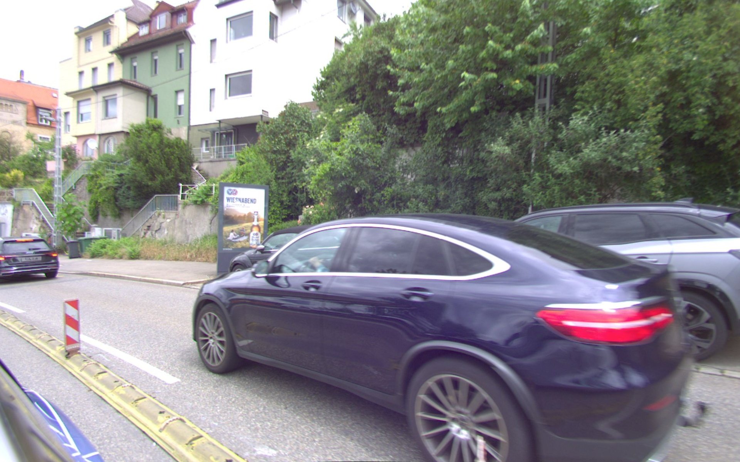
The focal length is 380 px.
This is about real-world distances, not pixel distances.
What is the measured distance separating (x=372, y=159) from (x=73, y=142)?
3968 cm

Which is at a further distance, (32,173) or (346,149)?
(32,173)

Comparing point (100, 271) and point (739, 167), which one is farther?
point (100, 271)

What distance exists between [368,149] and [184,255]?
10461 millimetres

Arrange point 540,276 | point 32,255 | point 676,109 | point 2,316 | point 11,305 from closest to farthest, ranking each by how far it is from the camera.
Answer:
point 540,276, point 676,109, point 2,316, point 11,305, point 32,255

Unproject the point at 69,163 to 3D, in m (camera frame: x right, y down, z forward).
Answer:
(-23.99, -5.23, 31.31)

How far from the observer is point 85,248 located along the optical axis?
67.1 ft

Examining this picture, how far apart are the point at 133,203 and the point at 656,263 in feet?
83.0

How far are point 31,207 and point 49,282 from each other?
19757 mm

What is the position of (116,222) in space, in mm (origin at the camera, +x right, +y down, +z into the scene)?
(-15891, -450, 24695)

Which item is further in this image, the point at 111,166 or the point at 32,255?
the point at 111,166

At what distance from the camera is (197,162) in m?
25.6

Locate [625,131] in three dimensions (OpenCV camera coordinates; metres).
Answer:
(4.97, -1.82, 7.32)

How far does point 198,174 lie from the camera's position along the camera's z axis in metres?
23.2

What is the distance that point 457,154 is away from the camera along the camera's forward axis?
1087cm

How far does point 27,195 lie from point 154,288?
24.8 m

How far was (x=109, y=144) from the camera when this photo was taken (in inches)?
1215

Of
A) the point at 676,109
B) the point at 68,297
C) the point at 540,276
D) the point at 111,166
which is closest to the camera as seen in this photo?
the point at 540,276

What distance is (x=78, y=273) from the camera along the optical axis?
44.7 ft

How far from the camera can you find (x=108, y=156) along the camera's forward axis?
28074 millimetres

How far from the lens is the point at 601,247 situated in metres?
1.89

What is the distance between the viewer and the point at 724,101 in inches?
236

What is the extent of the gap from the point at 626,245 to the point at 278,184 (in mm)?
15054
